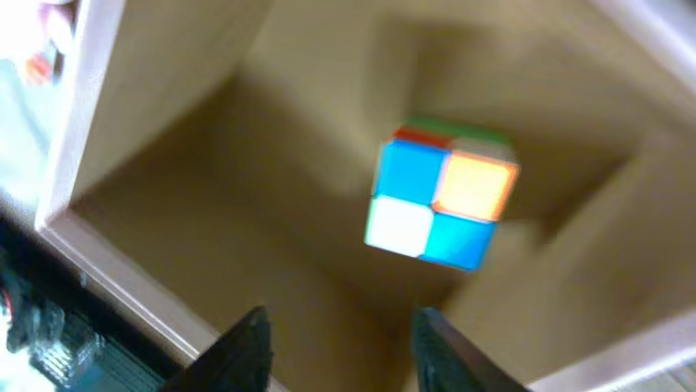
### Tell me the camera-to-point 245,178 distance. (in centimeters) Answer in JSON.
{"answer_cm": 23.3}

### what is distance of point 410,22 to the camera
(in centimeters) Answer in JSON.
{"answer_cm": 16.8}

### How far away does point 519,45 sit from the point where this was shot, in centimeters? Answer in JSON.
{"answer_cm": 15.8}

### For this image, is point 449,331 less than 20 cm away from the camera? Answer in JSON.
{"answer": true}

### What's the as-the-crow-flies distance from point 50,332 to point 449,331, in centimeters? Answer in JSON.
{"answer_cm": 44.7}

